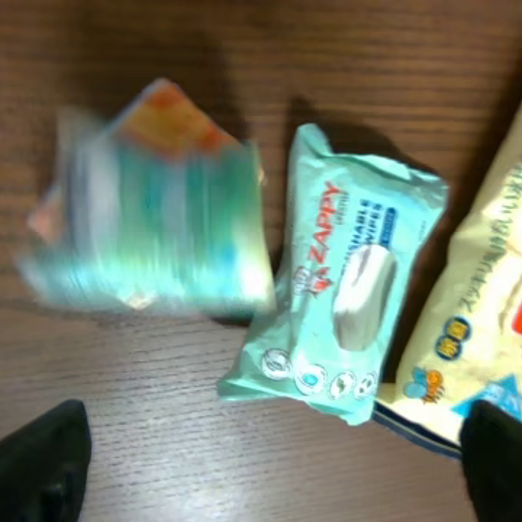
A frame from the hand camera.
Operator: For a person facing the camera, which one is on their left, the green wipes packet seen at x=366, y=203 or the small packet seen at x=144, y=224?
Robot: the green wipes packet
Operator: To swap the places of the small packet seen at x=144, y=224 and the green wipes packet seen at x=366, y=203, which way in the image must the small packet seen at x=144, y=224 move, left or right?
Robot: right
